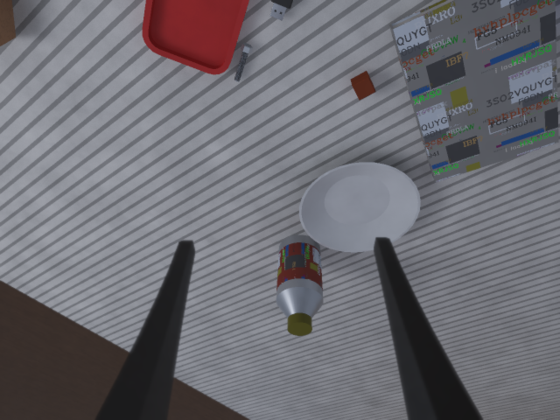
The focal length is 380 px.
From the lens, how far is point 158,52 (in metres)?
0.366

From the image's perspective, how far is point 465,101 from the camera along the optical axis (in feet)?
1.259

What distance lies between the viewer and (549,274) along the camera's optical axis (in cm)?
57.2

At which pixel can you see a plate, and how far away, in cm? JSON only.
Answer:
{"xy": [359, 206], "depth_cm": 49.4}

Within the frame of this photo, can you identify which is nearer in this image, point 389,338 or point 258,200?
point 258,200

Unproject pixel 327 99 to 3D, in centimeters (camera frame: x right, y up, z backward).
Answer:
(5.0, 11.7, -40.3)

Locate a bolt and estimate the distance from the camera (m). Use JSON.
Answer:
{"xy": [242, 60], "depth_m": 0.372}

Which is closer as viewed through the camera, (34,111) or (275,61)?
(275,61)

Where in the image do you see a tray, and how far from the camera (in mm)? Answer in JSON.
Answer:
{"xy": [194, 31], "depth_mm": 360}

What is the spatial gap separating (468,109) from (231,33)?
0.248 metres

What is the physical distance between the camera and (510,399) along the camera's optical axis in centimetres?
85.3

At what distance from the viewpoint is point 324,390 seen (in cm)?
85.9

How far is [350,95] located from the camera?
39.9 cm

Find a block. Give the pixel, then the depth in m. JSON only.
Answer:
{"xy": [362, 85], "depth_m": 0.373}

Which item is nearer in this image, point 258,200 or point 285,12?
point 285,12

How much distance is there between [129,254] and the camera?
0.577m

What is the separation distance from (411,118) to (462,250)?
23.7 centimetres

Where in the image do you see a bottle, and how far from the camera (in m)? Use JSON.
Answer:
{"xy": [299, 283], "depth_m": 0.473}

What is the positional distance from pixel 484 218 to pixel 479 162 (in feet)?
0.352

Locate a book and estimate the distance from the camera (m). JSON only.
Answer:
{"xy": [480, 80], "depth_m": 0.369}

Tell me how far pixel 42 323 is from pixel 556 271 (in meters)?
2.751

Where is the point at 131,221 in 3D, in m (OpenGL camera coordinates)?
(-0.206, -0.016, -0.532)

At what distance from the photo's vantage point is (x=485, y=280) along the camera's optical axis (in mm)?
587
